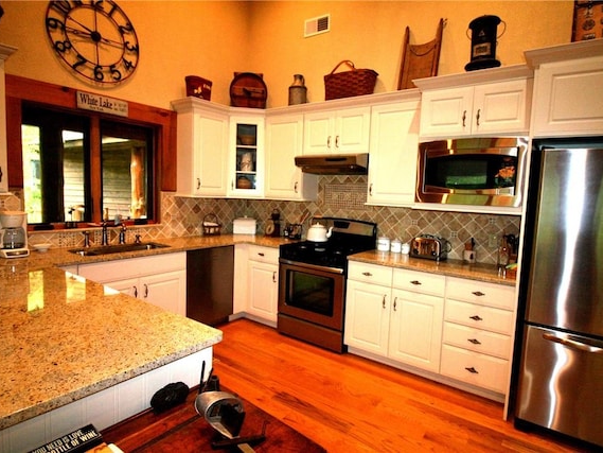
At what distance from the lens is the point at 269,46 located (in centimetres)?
436

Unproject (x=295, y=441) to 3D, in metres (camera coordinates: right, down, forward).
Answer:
(-0.02, 0.55, 0.91)

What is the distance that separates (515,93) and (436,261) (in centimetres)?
137

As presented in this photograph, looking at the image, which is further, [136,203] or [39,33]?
[136,203]

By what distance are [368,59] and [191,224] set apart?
2585 mm

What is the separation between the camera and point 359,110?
329cm

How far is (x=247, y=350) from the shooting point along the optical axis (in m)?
3.22

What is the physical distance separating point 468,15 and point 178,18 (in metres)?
2.82

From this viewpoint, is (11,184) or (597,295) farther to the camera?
(11,184)

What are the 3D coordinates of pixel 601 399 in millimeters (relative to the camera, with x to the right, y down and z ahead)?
(1678, 966, 1981)

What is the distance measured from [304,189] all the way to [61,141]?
2.24 m

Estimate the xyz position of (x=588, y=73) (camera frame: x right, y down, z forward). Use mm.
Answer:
(1629, -865, 2009)

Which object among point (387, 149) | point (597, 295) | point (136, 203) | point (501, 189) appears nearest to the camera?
point (597, 295)

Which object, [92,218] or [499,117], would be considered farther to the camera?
[92,218]

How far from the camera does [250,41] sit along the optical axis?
14.8ft

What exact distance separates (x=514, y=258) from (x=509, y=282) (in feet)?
1.60

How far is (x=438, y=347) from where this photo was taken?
8.84 feet

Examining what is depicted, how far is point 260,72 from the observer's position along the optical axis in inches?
176

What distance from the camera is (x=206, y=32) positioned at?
13.2ft

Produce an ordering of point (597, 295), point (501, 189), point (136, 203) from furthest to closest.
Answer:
1. point (136, 203)
2. point (501, 189)
3. point (597, 295)

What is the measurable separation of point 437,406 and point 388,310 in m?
0.76

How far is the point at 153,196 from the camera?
3.82 meters

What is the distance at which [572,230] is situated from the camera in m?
2.01
